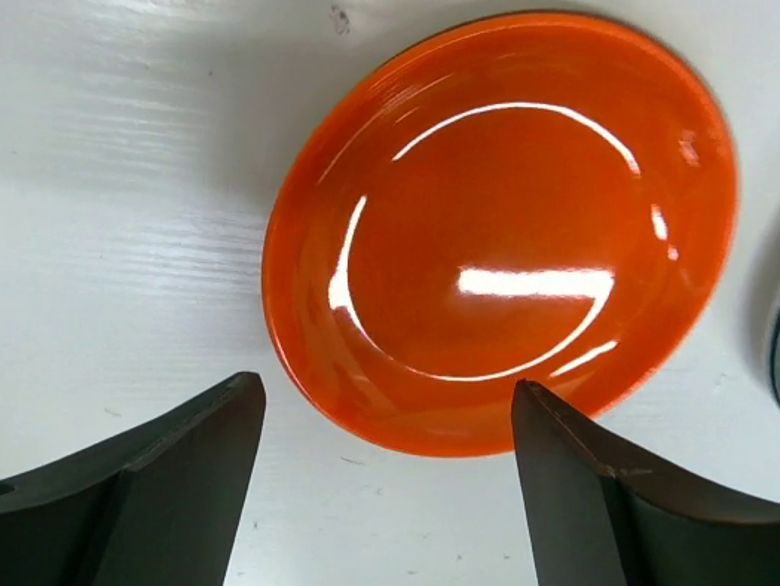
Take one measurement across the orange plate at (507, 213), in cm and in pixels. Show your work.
True size ≈ 15.3 cm
Edges: (269, 326), (727, 137)
Size in the image = √((727 - 269)² + (326 - 137)²) = 495 px
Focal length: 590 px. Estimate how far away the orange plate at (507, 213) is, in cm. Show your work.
Depth = focal length · true size / size in the image = 590 · 15.3 / 495 = 18.2 cm
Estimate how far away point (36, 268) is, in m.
0.180
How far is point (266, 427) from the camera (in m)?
0.232
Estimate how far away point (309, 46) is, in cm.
15.8
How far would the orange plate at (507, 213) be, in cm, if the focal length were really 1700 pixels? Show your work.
Depth = focal length · true size / size in the image = 1700 · 15.3 / 495 = 52.5 cm
